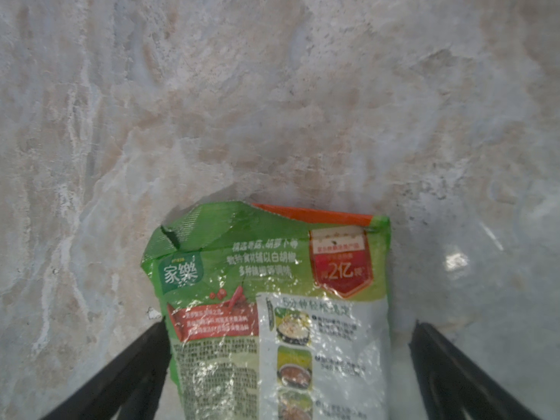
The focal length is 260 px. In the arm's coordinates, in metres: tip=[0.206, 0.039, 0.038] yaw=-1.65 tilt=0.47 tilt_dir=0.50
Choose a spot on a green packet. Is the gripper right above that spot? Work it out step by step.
Green packet: at (269, 280)
Where the gripper would land: (299, 314)
Offset right in the picture ≈ -0.014 m
Offset up in the picture ≈ 0.013 m
Picture right, in the arm's axes = (cos(yaw), sin(yaw)) = (cos(-1.65), sin(-1.65)) = (-0.079, -0.997)
Picture up, in the arm's axes = (-sin(yaw), cos(yaw)) = (0.997, -0.079)
Move = offset right · picture right + offset up · picture up = -0.014 · (-0.079, -0.997) + 0.013 · (0.997, -0.079) = (0.014, 0.013) m
Goal = tip + move = (0.206, 0.039) + (0.014, 0.013) = (0.220, 0.052) m
Distance to move = √(0.014² + 0.013²) = 0.019 m
Lined up (within 0.02 m)? 0.019 < 0.02, so yes
